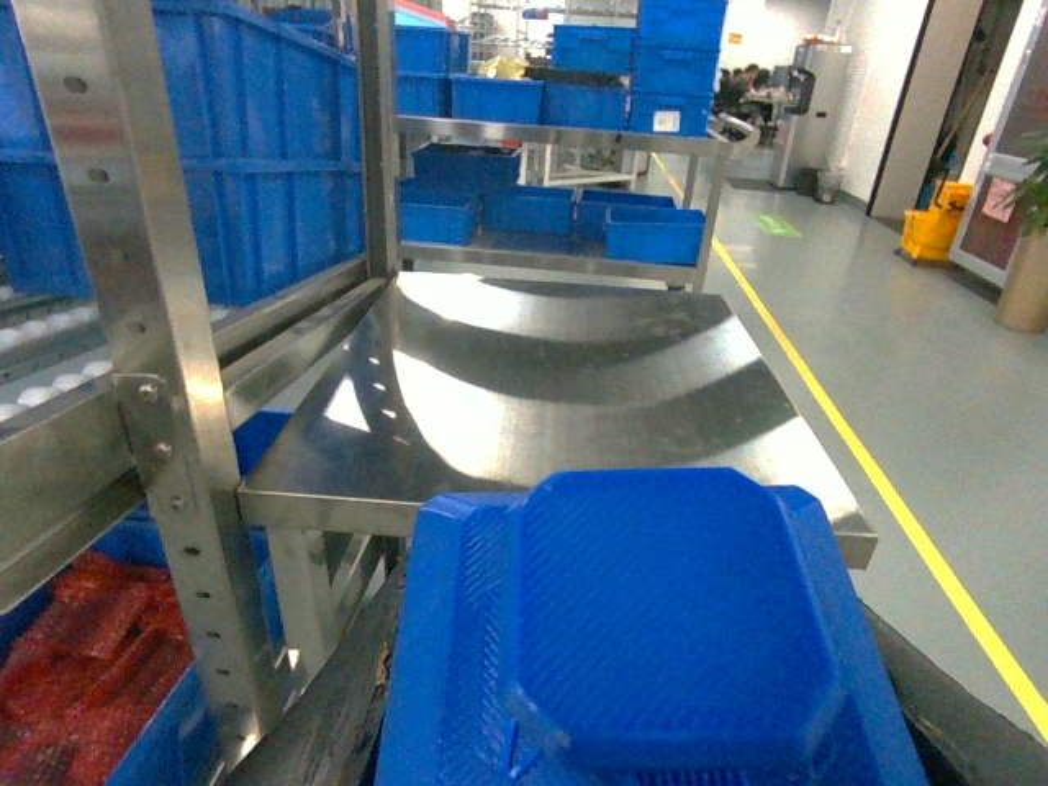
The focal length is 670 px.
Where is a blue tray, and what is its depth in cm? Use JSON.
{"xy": [577, 654], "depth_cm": 6.2}
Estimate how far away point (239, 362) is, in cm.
62.1
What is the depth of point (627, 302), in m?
1.05
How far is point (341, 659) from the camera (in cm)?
7.0
